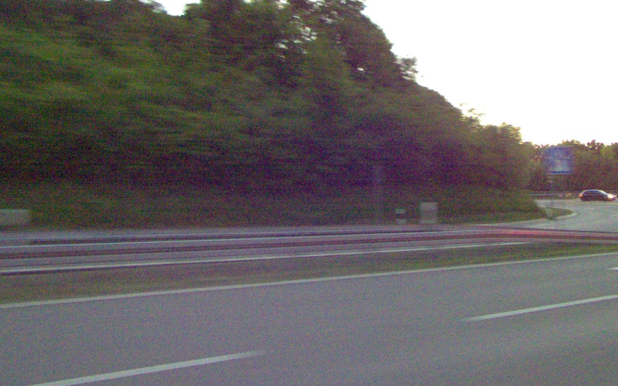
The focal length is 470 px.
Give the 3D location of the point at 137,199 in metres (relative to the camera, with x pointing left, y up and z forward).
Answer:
(7.32, -0.26, 20.91)

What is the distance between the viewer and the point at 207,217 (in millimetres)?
21595

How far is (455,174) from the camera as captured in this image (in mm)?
31188

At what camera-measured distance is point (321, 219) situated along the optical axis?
23781 mm

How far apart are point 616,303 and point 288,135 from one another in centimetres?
2047

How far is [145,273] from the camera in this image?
31.5 feet

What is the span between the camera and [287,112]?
2847cm

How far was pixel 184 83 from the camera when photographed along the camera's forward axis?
27622 millimetres

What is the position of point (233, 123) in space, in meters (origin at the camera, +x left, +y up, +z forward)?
(3.65, 3.29, 23.46)

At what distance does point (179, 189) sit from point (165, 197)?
846 millimetres

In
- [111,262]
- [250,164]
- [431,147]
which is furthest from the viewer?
[431,147]

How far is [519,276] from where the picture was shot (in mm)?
9421

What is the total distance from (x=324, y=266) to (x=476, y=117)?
3238 cm

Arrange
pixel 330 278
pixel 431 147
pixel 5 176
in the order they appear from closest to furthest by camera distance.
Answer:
1. pixel 330 278
2. pixel 5 176
3. pixel 431 147

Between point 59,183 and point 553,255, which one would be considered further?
point 59,183

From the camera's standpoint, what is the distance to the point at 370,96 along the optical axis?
105 feet

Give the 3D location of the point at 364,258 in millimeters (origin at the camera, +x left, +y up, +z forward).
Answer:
(-1426, -1577, 11791)

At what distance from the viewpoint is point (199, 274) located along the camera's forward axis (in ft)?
32.0

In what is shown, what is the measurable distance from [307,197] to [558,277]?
16.7 metres

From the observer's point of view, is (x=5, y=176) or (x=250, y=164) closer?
(x=5, y=176)

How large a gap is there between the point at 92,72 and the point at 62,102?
301cm

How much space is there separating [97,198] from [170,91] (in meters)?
7.28

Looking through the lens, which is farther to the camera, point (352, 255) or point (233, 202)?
point (233, 202)
